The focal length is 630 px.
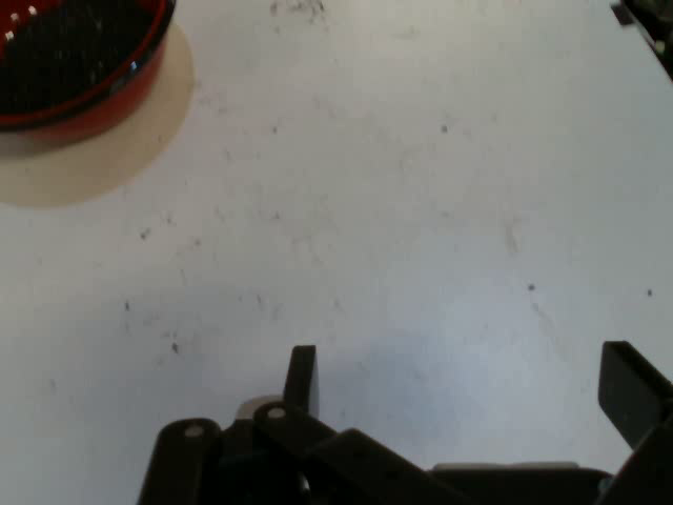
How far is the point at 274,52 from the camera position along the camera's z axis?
1.290 ft

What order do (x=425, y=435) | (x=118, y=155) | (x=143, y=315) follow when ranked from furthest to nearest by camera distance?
(x=118, y=155) > (x=143, y=315) > (x=425, y=435)

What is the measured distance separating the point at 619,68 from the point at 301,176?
0.188 metres

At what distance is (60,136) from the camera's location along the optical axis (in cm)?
35.9

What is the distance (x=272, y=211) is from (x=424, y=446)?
14.7cm

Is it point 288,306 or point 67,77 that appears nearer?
point 288,306

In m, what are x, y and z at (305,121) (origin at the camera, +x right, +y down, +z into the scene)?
(-0.018, -0.077, 0.371)

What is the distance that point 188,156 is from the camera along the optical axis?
0.372 m

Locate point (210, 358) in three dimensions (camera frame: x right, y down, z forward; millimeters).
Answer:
(-64, 54, 324)

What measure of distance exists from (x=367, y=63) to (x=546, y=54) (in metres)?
0.103

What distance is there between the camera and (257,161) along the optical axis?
365 mm

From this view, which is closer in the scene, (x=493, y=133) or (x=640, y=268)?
(x=640, y=268)

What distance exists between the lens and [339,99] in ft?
1.228

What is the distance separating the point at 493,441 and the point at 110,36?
32.0cm

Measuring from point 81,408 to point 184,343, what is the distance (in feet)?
0.194

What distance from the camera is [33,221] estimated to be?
1.206 feet

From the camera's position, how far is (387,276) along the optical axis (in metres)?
0.329

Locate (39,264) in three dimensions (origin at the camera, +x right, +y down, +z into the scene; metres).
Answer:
(-0.165, 0.007, 0.356)

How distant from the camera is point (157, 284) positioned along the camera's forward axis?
34.3cm

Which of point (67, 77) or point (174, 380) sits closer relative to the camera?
point (174, 380)

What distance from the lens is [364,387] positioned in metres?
0.309

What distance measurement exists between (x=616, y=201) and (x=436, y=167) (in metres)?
0.093

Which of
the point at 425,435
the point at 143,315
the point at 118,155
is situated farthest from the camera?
the point at 118,155
